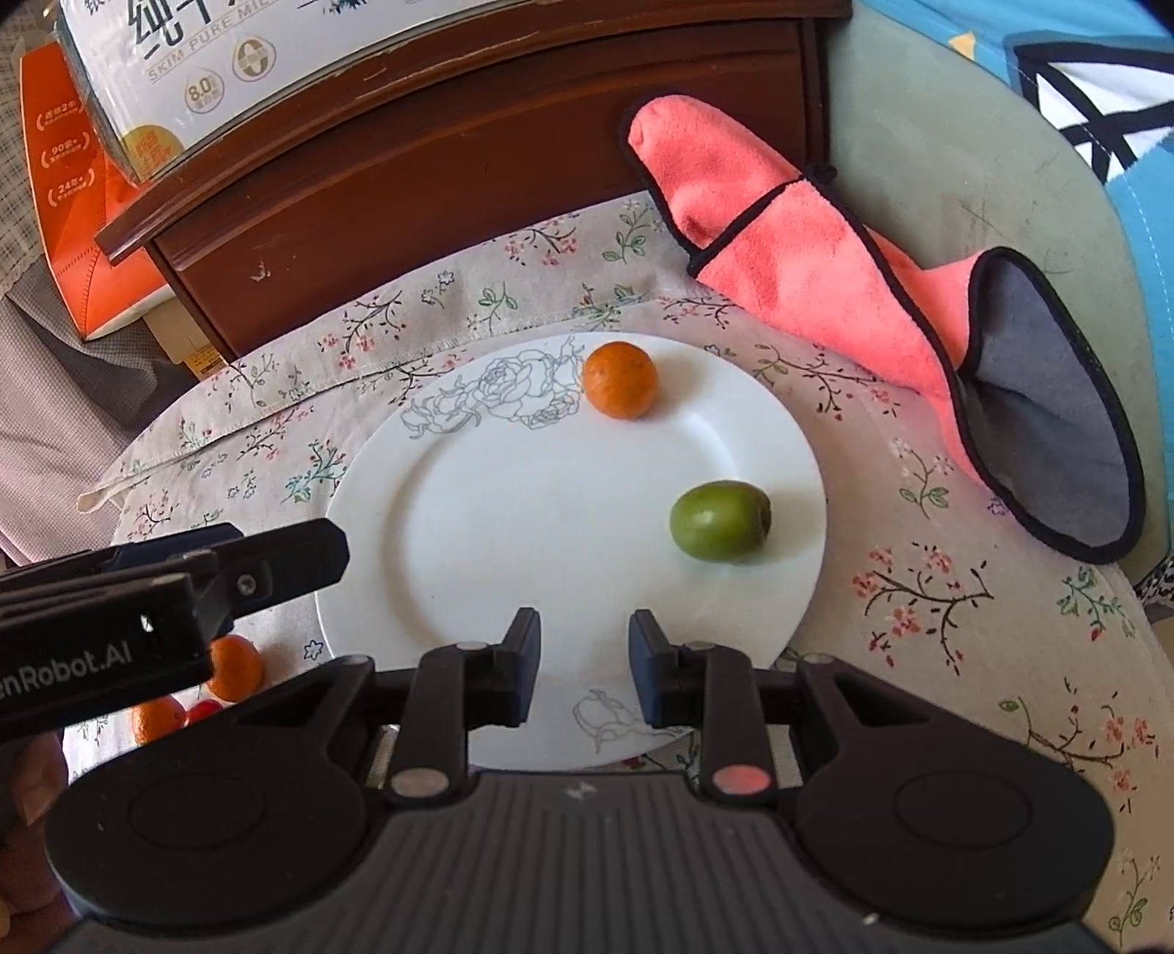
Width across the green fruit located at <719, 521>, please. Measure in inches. The green fruit located at <719, 521>: about 1.4in.
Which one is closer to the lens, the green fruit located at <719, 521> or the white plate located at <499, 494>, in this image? Looks like the green fruit.
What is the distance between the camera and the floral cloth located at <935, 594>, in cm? About 16.3cm.
